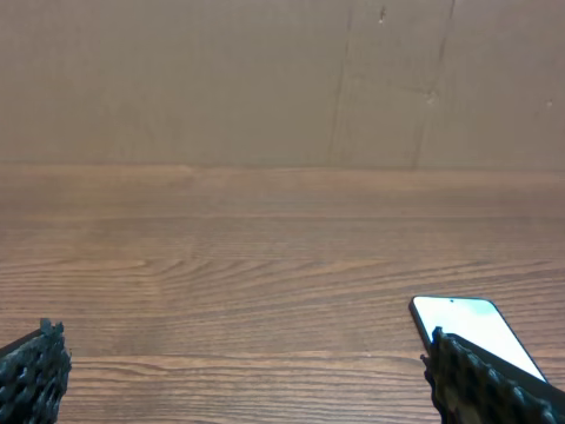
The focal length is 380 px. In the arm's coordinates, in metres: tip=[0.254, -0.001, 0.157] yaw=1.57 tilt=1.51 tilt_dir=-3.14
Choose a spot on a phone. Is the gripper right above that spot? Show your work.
Phone: at (466, 317)
Spot straight below the gripper: below the image
Gap right in the image ≈ 0.194 m
Gap up in the image ≈ 0.177 m
Image right, in the arm's axes = (cos(yaw), sin(yaw)) = (cos(1.57), sin(1.57)) = (0.001, 1.000)
Image up, in the arm's axes = (-sin(yaw), cos(yaw)) = (-1.000, 0.001)
Move = gap right * image right + gap up * image up = 0.194 * (0.001, 1.000) + 0.177 * (-1.000, 0.001) = (-0.177, 0.194) m
New position = tip + move = (0.254, -0.001) + (-0.177, 0.194) = (0.077, 0.193) m
Distance to move = sqrt((-0.177)^2 + 0.194^2) = 0.263 m
Lined up (within 0.02 m)? 0.263 >= 0.02, so no
